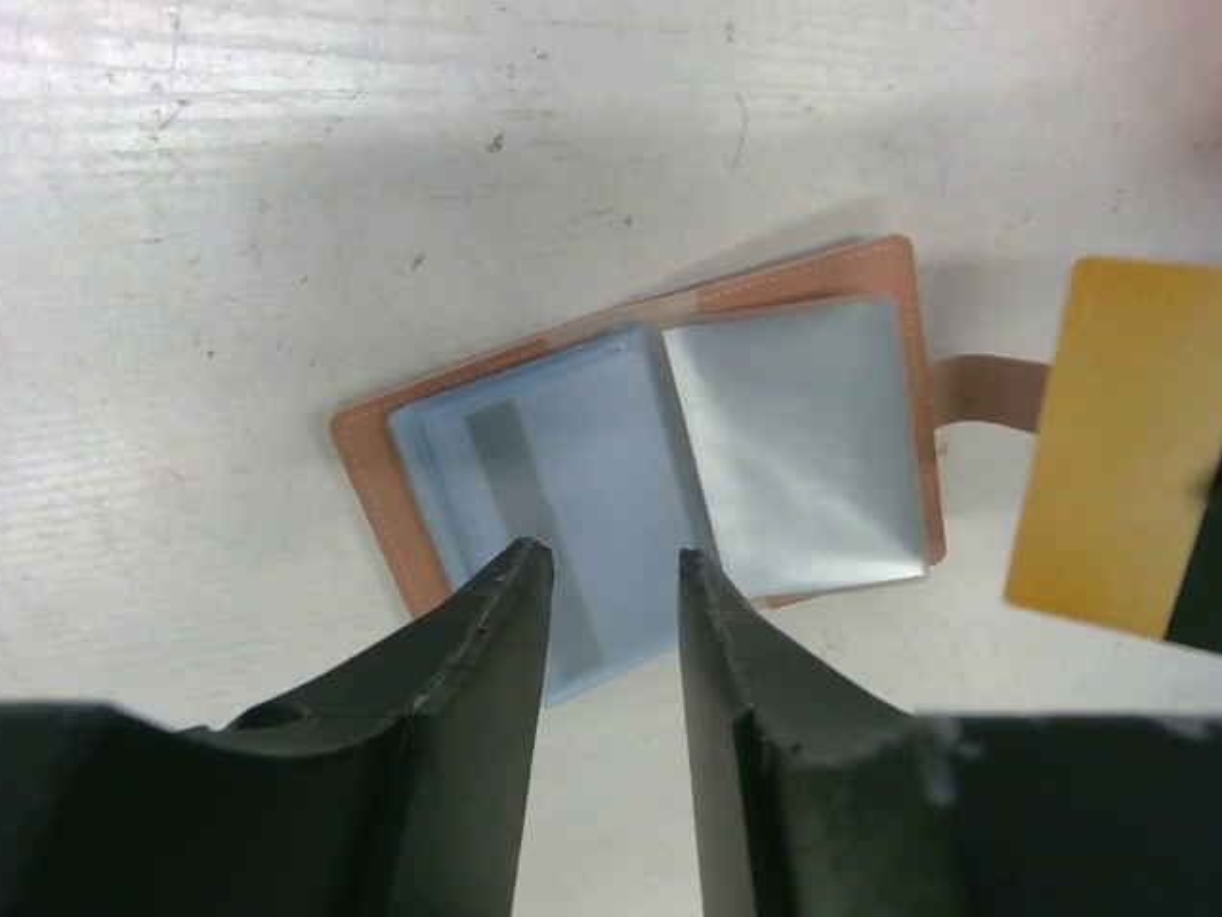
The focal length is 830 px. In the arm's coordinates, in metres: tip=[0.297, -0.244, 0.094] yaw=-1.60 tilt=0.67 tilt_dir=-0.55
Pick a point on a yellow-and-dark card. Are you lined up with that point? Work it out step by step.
Yellow-and-dark card: at (1213, 363)
Spot straight below the gripper: (520, 454)
Error right in the image ≈ 0.124 m
Error up in the image ≈ 0.032 m
Image right, in the arm's axes = (cos(yaw), sin(yaw)) = (cos(-1.60), sin(-1.60)) = (-0.029, -1.000)
Image up, in the arm's axes = (-sin(yaw), cos(yaw)) = (1.000, -0.029)
Move = error right × image right + error up × image up = 0.124 × (-0.029, -1.000) + 0.032 × (1.000, -0.029) = (0.028, -0.125) m
Goal = tip + move = (0.297, -0.244) + (0.028, -0.125) = (0.325, -0.369) m
Distance to move = √(0.028² + (-0.125)²) = 0.128 m
Lined up (within 0.02 m)? 0.128 ≥ 0.02, so no
